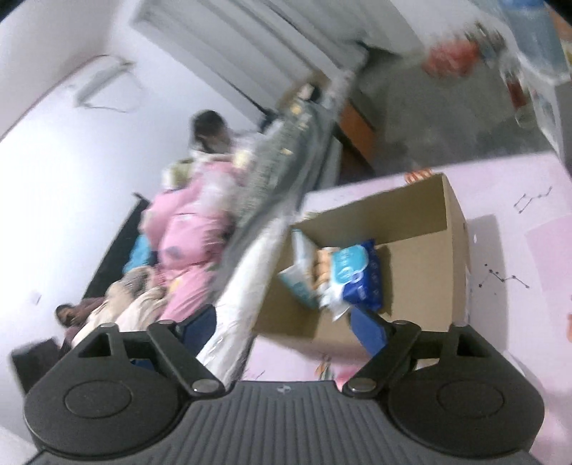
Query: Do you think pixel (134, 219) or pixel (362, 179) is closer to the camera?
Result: Pixel (362, 179).
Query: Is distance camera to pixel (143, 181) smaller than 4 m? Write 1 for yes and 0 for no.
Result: 1
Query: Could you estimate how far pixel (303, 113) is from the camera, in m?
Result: 1.01 m.
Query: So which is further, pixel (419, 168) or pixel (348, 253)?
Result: Pixel (419, 168).
